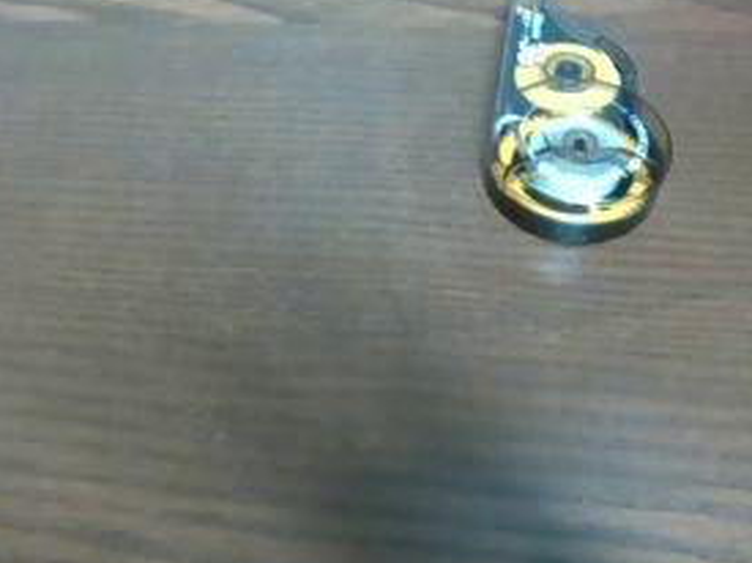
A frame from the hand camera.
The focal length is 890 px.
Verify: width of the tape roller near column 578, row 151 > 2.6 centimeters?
Yes
